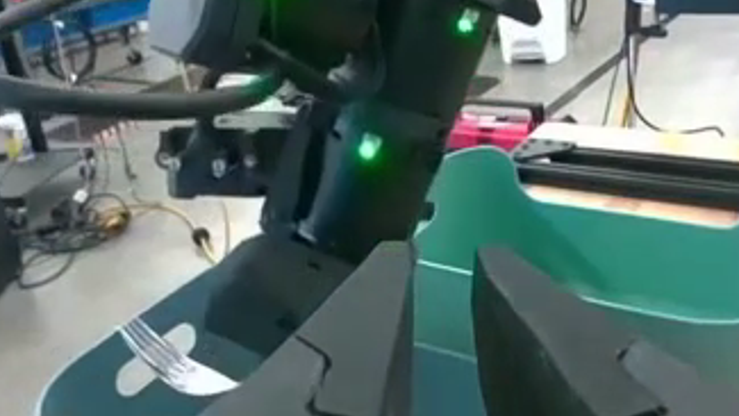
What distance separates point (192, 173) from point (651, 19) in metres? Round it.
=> Looks like 1.02 m.
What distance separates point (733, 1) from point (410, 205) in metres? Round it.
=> Looks like 0.89 m.
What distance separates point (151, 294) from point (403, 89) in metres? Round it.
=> Looks like 2.32 m.
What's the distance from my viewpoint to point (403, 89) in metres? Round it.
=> Roughly 0.28 m.
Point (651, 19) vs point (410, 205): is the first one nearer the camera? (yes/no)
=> no
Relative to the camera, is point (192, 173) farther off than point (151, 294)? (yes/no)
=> no
